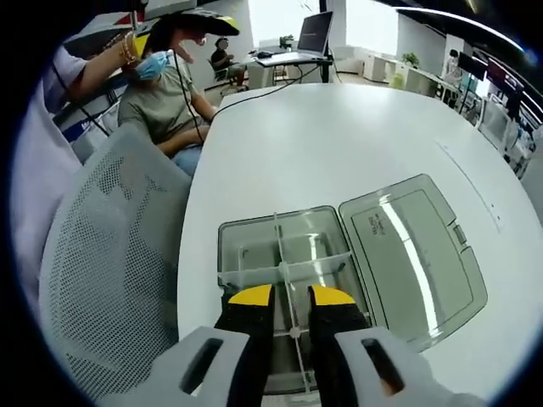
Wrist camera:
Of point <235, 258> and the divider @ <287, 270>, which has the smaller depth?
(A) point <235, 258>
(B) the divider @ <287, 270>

(B)

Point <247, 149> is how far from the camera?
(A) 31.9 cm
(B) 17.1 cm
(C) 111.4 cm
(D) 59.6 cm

(A)

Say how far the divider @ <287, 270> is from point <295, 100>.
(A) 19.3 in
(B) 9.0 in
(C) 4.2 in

(A)

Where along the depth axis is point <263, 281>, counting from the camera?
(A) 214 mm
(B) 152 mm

(B)

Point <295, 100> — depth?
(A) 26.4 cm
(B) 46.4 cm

(B)

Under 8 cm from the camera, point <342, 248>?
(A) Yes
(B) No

(B)

